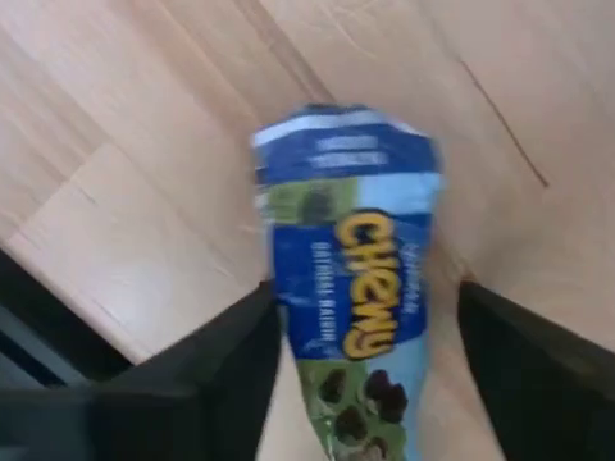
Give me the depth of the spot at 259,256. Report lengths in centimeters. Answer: 11.5 cm.
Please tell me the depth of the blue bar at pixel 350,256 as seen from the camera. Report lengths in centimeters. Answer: 8.0 cm.
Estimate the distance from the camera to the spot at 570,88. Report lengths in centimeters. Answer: 8.7 cm.
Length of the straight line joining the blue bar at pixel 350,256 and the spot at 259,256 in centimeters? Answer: 4.1 cm.
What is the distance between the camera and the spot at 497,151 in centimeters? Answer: 9.4 cm.
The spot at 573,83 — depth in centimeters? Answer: 8.7 cm.
